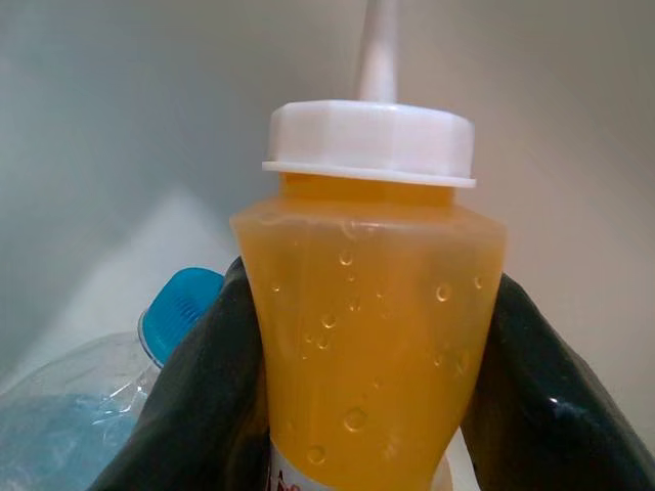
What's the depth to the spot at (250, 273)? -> ~2.5 inches
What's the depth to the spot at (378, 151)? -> ~2.4 inches
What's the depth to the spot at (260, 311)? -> ~2.4 inches
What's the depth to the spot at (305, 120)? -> ~2.5 inches
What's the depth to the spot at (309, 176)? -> ~2.5 inches
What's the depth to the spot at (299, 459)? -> ~2.4 inches
